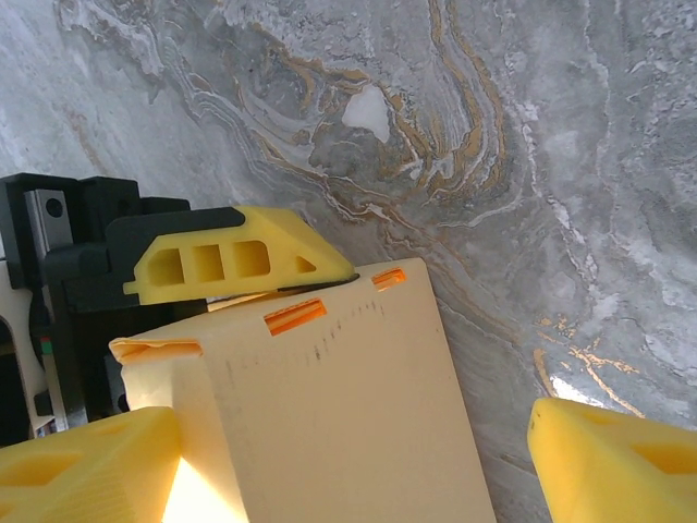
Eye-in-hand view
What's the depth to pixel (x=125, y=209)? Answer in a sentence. From the viewpoint of this photo, pixel (x=125, y=209) is 16 cm away.
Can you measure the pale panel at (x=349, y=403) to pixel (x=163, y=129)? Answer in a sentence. Going straight from the pale panel at (x=349, y=403) to pixel (x=163, y=129) covers 19 cm.
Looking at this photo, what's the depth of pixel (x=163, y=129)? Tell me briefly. The z-distance from the camera to pixel (x=163, y=129) is 23 cm.
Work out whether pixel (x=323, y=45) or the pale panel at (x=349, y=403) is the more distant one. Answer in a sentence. Given pixel (x=323, y=45) and the pale panel at (x=349, y=403), the farther one from the lens is pixel (x=323, y=45).
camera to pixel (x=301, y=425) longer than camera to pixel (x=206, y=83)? No
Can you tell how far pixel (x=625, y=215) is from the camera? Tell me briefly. The picture puts pixel (x=625, y=215) at a depth of 12 cm.
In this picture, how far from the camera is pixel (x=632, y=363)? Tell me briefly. Pixel (x=632, y=363) appears at a camera distance of 13 cm.
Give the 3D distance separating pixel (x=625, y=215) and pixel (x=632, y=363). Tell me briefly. Pixel (x=625, y=215) and pixel (x=632, y=363) are 5 cm apart.
